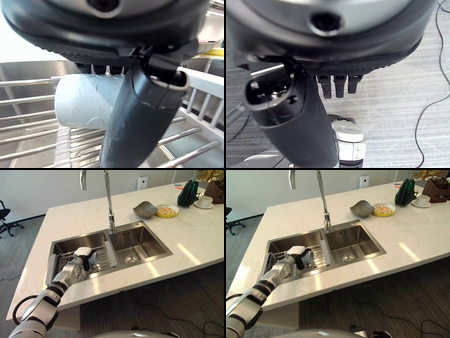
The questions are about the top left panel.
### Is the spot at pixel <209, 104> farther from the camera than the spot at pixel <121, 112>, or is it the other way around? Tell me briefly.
The spot at pixel <209, 104> is further.

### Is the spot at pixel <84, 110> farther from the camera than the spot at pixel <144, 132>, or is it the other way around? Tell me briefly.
The spot at pixel <84, 110> is further.

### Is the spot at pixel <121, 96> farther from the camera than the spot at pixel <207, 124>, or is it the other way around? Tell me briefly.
The spot at pixel <207, 124> is further.

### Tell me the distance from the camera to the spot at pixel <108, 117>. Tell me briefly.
Depth: 9.8 cm.

